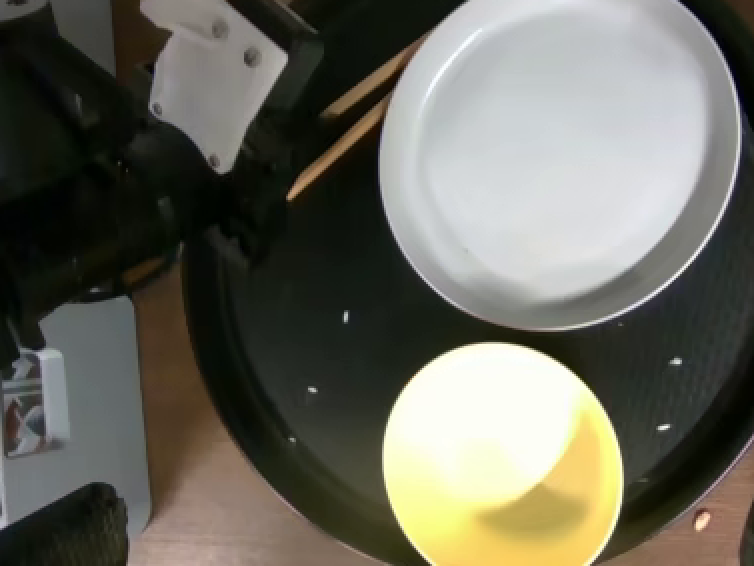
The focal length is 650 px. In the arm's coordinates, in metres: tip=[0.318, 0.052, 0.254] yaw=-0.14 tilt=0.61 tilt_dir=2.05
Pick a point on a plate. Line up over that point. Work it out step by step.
Plate: pixel (559, 153)
Where the gripper would land: (621, 378)
Offset right in the picture ≈ -0.031 m
Offset up in the picture ≈ 0.119 m
Picture right, in the arm's axes = (cos(yaw), sin(yaw)) = (cos(-0.14), sin(-0.14)) = (0.990, -0.140)
Picture up, in the arm's axes = (-sin(yaw), cos(yaw)) = (0.140, 0.990)
Move = offset right × picture right + offset up × picture up = -0.031 × (0.990, -0.140) + 0.119 × (0.140, 0.990) = (-0.014, 0.122) m
Goal = tip + move = (0.318, 0.052) + (-0.014, 0.122) = (0.304, 0.174) m
Length of the move = √((-0.014)² + 0.122²) = 0.123 m
Lined up already (within 0.02 m)? 0.123 ≥ 0.02, so no
